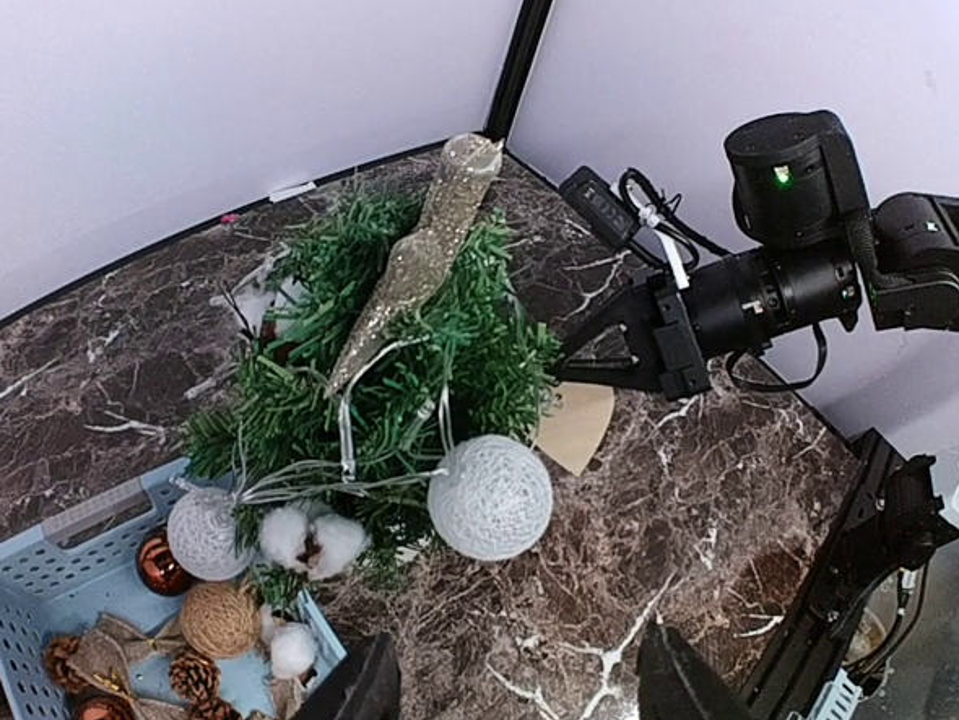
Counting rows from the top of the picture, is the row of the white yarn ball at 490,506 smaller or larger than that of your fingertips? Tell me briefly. The row number is smaller for the white yarn ball at 490,506.
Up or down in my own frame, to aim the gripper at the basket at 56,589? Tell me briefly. Shift down.
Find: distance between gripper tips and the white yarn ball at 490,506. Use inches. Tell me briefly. Estimated at 4.3 inches.
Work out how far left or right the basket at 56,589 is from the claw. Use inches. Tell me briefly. Best guess: 13.0 inches left.
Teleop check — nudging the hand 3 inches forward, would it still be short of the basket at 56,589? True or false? true
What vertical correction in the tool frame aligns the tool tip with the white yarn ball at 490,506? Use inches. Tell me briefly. Move 1.7 inches down.
